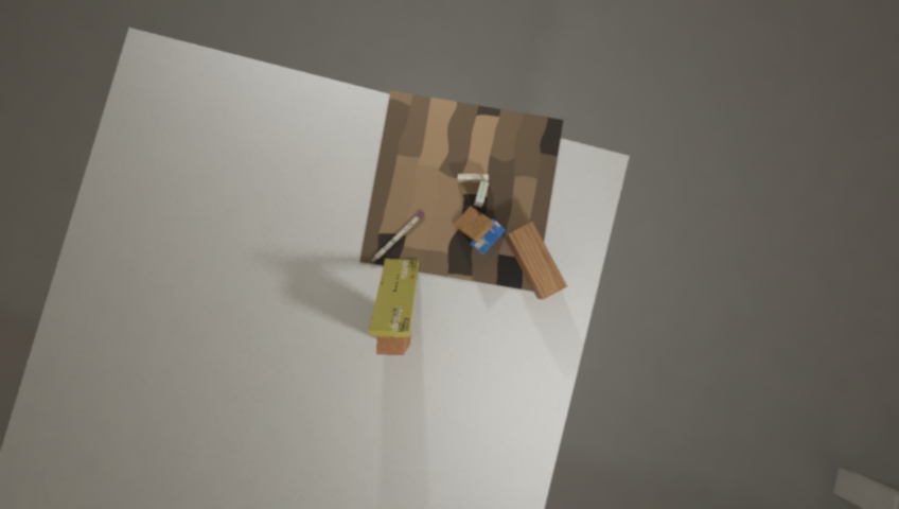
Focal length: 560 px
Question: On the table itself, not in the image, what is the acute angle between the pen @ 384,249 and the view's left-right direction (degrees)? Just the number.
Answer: 44

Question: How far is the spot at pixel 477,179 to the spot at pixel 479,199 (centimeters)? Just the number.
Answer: 4.8

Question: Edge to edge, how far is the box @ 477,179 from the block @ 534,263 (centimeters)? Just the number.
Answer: 10.5

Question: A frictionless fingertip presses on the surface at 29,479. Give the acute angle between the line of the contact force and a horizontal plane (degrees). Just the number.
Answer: 90

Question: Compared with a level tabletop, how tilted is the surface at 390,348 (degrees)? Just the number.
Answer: 0

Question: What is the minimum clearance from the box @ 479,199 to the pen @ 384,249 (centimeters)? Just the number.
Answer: 9.3

